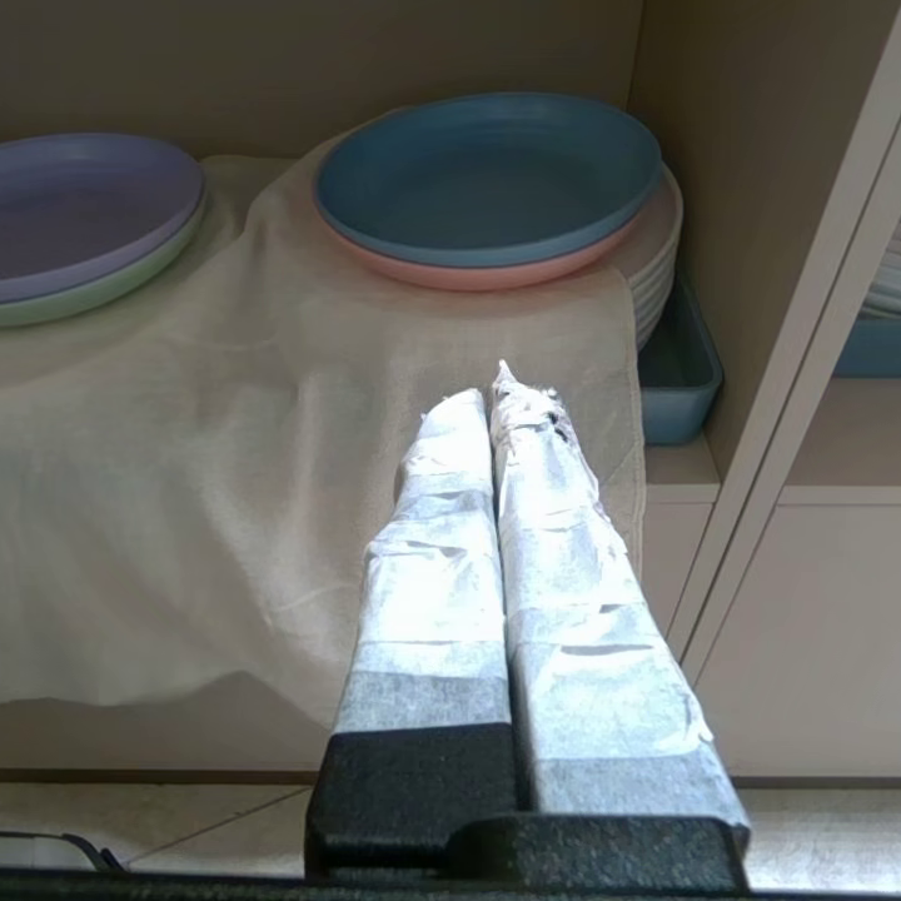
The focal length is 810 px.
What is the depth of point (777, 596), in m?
0.508
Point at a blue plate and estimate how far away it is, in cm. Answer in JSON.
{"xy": [488, 179], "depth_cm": 50.1}
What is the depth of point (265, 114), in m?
0.633
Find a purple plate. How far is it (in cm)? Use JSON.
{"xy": [33, 214], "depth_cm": 49.5}
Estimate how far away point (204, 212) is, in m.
0.475
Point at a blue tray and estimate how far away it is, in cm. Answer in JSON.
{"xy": [677, 361], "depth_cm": 45.6}
